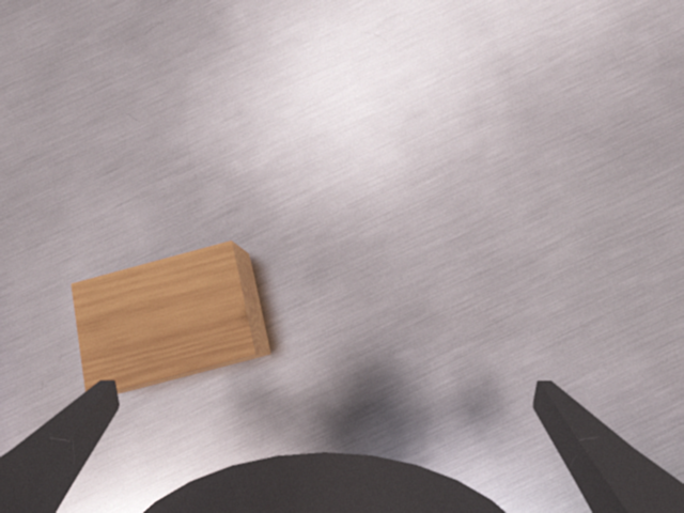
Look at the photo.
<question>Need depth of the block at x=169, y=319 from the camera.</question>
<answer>17.1 cm</answer>
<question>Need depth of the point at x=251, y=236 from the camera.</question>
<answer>19.9 cm</answer>
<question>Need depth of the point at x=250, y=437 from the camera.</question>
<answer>18.3 cm</answer>
